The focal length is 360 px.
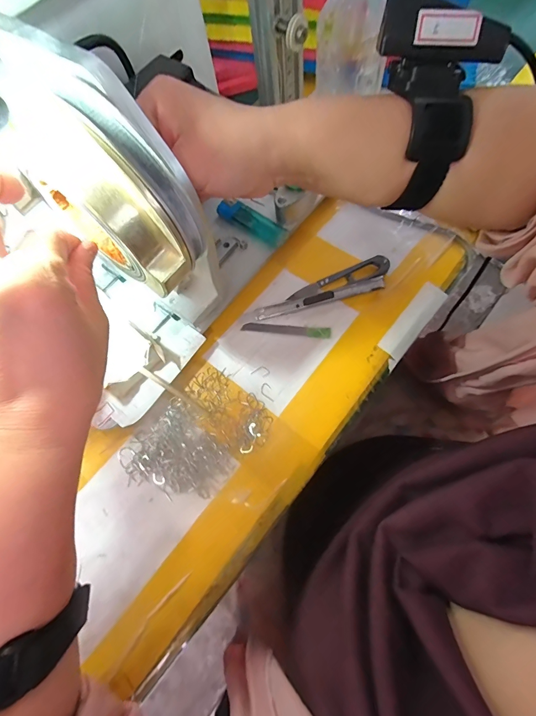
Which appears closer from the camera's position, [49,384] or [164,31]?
[49,384]

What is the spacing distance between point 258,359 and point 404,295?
0.499ft

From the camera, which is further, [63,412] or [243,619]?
[243,619]

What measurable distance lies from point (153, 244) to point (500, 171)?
0.218m

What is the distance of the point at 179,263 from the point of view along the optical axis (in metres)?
0.207

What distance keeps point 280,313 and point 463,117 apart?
0.630 feet

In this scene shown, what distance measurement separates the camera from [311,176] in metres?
0.236

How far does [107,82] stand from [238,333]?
0.675ft

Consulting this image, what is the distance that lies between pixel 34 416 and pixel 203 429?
0.161m

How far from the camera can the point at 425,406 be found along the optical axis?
503 millimetres

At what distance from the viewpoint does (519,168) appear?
221mm

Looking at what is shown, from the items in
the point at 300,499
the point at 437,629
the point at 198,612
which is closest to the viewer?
the point at 437,629

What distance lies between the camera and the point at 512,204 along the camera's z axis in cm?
23.2

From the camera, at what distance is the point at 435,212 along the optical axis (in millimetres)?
255

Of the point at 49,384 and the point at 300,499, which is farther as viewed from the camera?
the point at 300,499

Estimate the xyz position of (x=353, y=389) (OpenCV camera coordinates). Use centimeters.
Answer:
(7.4, 2.7, 31.0)

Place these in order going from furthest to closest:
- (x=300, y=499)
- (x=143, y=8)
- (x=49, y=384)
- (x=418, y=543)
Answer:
(x=300, y=499) > (x=143, y=8) > (x=418, y=543) > (x=49, y=384)

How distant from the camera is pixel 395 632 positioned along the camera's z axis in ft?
0.638

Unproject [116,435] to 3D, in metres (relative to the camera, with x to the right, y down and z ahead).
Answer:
(-0.132, 0.067, 0.312)

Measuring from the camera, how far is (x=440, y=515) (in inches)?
8.68

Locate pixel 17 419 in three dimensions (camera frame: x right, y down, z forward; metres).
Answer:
(-0.106, 0.026, 0.151)

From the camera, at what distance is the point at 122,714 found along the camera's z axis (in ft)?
0.687

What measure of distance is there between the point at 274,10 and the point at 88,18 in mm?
144
